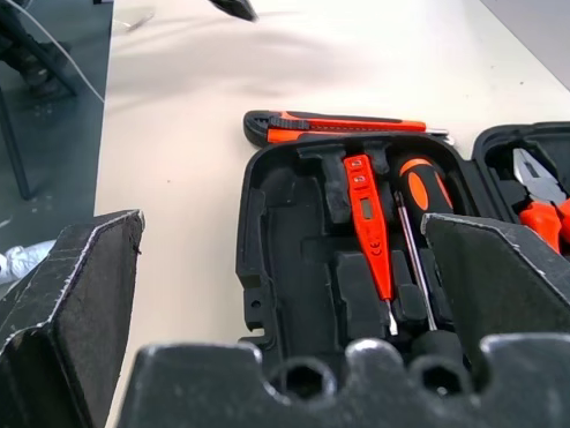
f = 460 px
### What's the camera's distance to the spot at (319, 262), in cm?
27.5 centimetres.

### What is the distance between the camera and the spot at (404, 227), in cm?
27.5 centimetres.

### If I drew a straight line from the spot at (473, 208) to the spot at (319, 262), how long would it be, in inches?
3.8 inches.

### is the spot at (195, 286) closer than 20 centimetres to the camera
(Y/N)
N.

